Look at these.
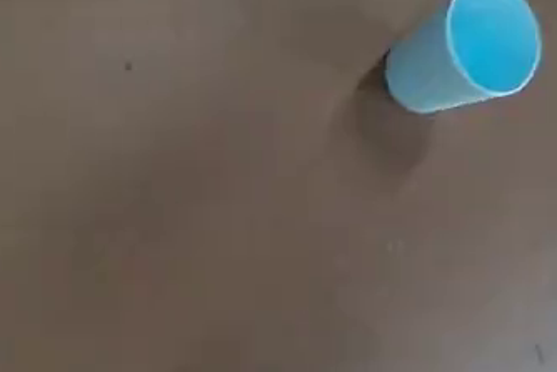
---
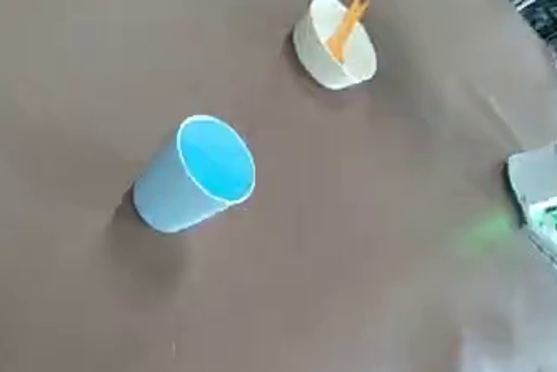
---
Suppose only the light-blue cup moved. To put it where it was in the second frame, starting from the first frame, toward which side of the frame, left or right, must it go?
left
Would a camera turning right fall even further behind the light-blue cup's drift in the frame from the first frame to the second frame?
yes
